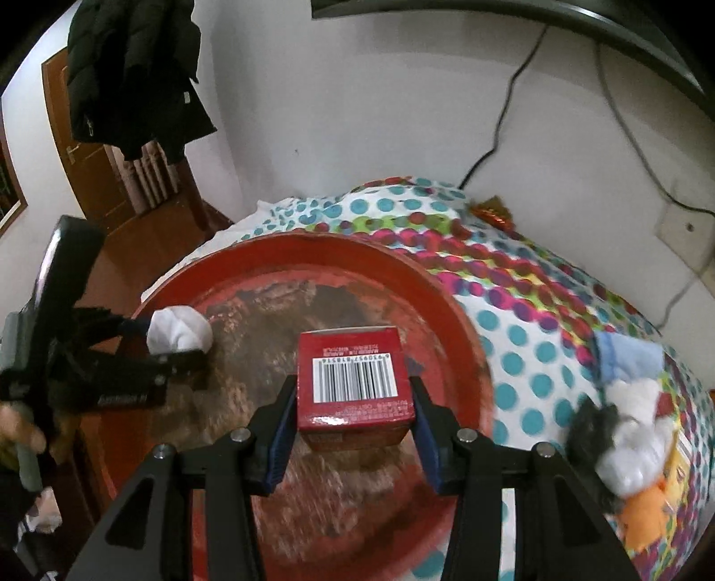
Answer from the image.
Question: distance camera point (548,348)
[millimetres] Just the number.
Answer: 215

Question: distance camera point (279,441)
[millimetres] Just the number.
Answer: 75

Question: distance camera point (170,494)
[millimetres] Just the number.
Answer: 46

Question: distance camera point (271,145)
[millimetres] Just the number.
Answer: 678

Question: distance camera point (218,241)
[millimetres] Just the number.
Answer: 603

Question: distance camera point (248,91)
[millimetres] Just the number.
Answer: 584

